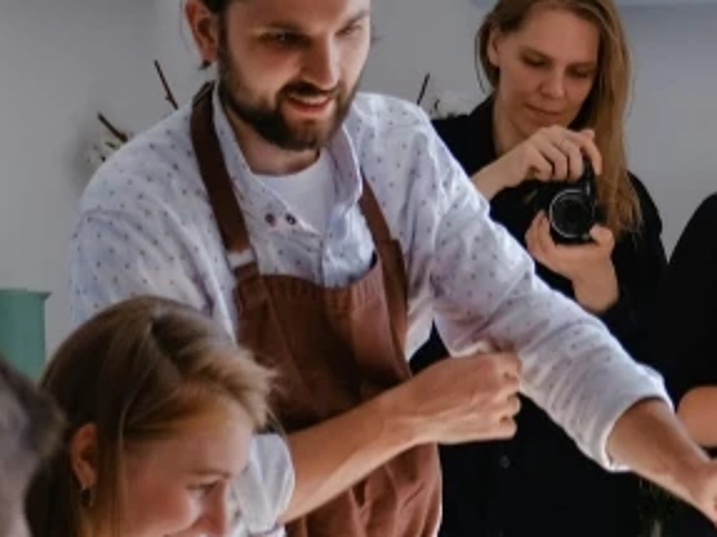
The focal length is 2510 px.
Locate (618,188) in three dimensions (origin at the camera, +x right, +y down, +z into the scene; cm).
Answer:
(38, -12, 363)

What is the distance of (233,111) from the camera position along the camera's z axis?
8.30ft

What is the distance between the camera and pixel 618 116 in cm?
363

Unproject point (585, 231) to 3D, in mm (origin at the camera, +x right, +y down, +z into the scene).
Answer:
(317, -53, 3496)

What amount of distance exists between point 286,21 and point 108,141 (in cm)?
212

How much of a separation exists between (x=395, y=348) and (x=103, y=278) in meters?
0.32

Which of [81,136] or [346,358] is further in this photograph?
[81,136]

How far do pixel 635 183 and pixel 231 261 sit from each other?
4.72 feet

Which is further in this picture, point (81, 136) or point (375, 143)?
point (81, 136)

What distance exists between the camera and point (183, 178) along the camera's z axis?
251cm

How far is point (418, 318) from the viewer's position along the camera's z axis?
268 cm

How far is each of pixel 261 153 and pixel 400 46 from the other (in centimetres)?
229

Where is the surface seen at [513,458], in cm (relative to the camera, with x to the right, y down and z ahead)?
(22, 28, 364)

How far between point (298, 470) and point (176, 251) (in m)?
0.26

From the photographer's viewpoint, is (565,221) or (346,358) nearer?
(346,358)

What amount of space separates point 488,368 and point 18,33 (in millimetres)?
2119

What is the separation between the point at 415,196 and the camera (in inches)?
104

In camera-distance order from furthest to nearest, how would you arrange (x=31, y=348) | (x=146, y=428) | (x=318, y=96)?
(x=31, y=348) → (x=318, y=96) → (x=146, y=428)

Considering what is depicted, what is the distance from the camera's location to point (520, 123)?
11.9ft

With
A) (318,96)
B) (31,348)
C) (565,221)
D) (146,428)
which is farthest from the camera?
(31,348)

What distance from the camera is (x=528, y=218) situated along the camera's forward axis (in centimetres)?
354

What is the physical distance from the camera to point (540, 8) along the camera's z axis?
3593mm

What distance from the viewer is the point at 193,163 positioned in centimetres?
253
